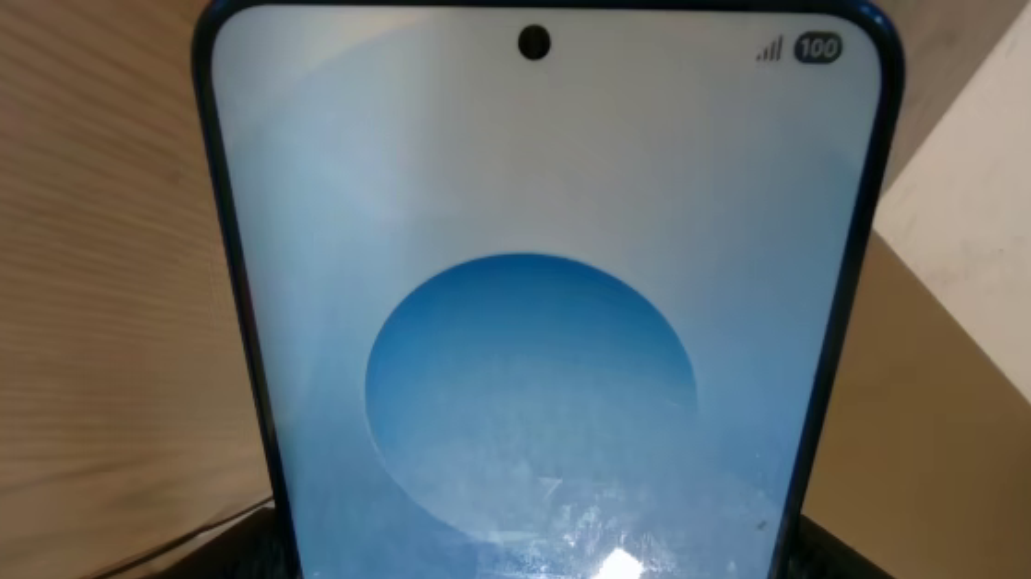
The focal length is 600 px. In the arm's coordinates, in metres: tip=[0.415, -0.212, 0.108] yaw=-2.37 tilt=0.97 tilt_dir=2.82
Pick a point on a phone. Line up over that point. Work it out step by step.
Phone: pixel (546, 192)
Where the gripper would land: (531, 544)
Gap right in the picture: about 0.023 m
Gap up in the picture: about 0.041 m
Picture right, in the arm's axes = (cos(yaw), sin(yaw)) = (cos(-2.37), sin(-2.37)) = (-0.717, -0.697)
Picture up, in the arm's axes = (-sin(yaw), cos(yaw)) = (0.697, -0.717)
Move = gap right * picture right + gap up * picture up = 0.023 * (-0.717, -0.697) + 0.041 * (0.697, -0.717) = (0.012, -0.045) m
Goal = tip + move = (0.415, -0.212) + (0.012, -0.045) = (0.427, -0.257) m
Length of the move = sqrt(0.012^2 + (-0.045)^2) = 0.047 m
Lined up before the move (within 0.02 m)? 0.047 >= 0.02, so no
